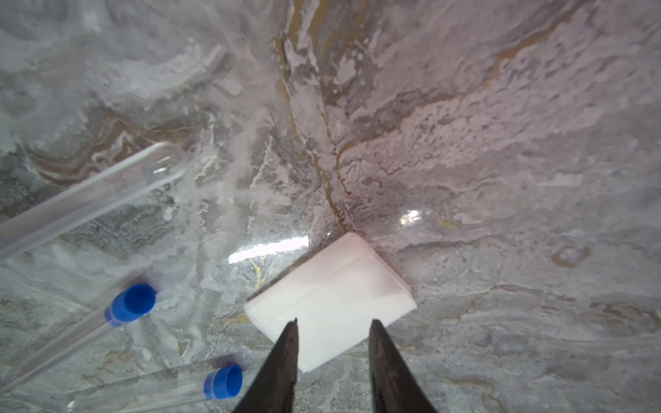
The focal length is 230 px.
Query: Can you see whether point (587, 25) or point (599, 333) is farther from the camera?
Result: I think point (599, 333).
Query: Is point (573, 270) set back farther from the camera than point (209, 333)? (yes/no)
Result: No
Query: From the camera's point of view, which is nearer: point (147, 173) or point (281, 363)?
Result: Pretty sure it's point (281, 363).
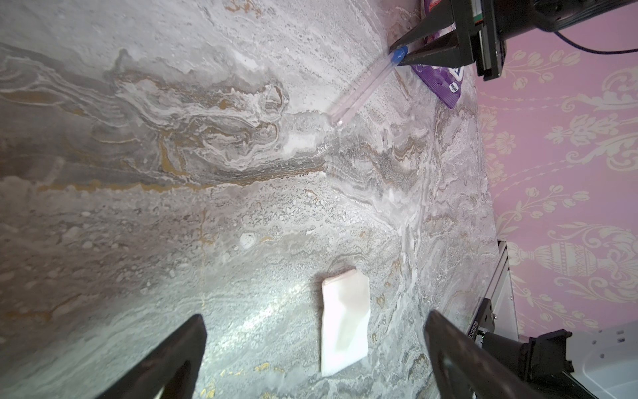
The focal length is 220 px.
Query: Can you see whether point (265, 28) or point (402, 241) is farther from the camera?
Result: I think point (402, 241).
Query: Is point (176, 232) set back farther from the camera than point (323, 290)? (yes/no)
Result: No
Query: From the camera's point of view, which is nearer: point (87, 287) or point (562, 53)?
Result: Pretty sure it's point (87, 287).
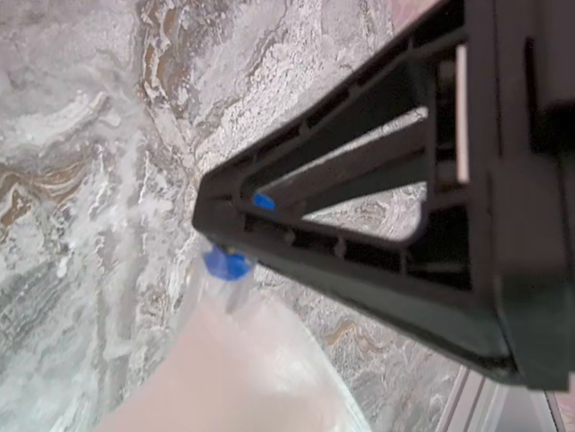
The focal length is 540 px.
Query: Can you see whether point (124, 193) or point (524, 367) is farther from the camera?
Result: I think point (124, 193).
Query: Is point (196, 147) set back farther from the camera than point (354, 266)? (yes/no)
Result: Yes
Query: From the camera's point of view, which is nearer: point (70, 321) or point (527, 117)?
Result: Pretty sure it's point (527, 117).
